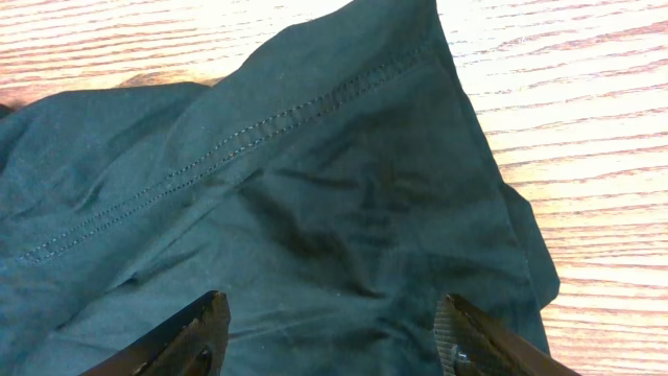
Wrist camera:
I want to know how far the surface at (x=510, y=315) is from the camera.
18.9 cm.
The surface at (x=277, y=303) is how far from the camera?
20.5 cm.
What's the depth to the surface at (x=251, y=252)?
20.2 cm, roughly.
